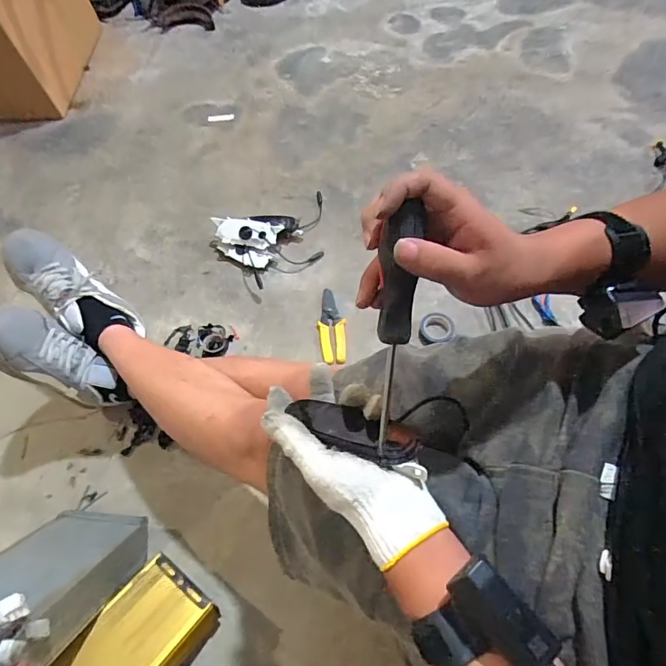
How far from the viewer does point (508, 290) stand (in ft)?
1.11

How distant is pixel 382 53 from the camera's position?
4.224 feet

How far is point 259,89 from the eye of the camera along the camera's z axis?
121.6cm

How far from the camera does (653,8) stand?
55.62 inches

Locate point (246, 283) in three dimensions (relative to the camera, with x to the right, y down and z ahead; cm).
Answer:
(-17.7, -10.3, 94.3)

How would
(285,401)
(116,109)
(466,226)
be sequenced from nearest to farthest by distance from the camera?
(466,226)
(285,401)
(116,109)

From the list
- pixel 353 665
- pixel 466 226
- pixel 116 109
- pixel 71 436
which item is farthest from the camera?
pixel 116 109

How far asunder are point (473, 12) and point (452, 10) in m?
0.06

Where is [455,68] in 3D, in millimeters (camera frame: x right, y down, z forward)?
(330, -713, 1239)

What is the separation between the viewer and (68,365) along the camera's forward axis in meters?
0.70

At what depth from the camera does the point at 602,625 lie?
12.26 inches

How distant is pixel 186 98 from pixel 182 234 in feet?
1.50

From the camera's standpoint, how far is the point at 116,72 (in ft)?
4.10

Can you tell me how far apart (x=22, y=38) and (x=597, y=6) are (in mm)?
1617

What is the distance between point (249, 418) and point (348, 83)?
993 millimetres

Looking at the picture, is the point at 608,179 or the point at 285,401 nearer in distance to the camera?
the point at 285,401

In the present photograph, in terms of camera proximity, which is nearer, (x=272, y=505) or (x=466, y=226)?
(x=466, y=226)

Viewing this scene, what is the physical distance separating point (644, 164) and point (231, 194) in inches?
36.92

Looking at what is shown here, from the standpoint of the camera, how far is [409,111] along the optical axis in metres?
1.16

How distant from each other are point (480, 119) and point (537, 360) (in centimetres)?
91.4

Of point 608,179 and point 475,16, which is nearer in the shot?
point 608,179

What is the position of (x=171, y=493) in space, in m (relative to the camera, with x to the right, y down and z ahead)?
(-0.267, 0.266, 0.759)

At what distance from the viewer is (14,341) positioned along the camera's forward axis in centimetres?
65.9
